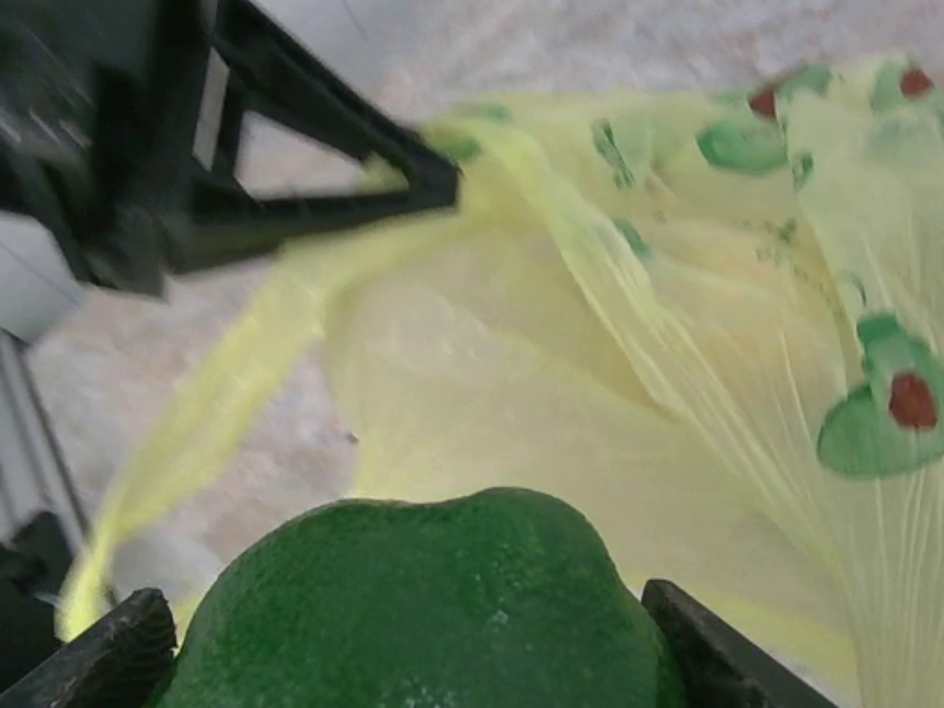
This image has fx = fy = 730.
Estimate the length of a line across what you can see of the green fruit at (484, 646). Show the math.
True size: about 5.2 cm
Endpoints: (184, 646), (668, 646)
Size in pixels = 668 - 184 = 484 px
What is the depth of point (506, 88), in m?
0.493
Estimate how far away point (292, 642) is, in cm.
7.0
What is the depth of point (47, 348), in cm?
58.0
